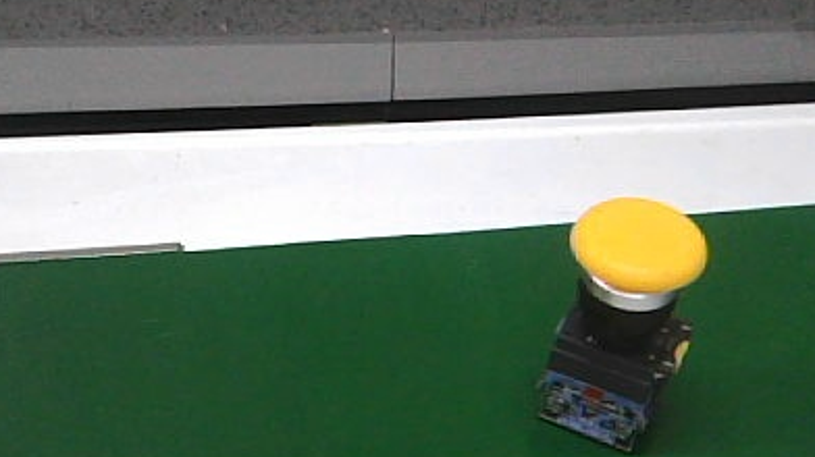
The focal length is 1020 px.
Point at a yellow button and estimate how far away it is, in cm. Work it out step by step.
Position in the image: (637, 244)
Opposite edges: (570, 245), (705, 245)
Apparent size = 705 - 570 = 135 px
Actual size ~ 3.7 cm
Distance = focal length * actual size / apparent size = 1020 * 3.7 / 135 = 28.0 cm
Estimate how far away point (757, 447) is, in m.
0.330
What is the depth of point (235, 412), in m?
0.334
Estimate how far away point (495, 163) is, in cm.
55.4
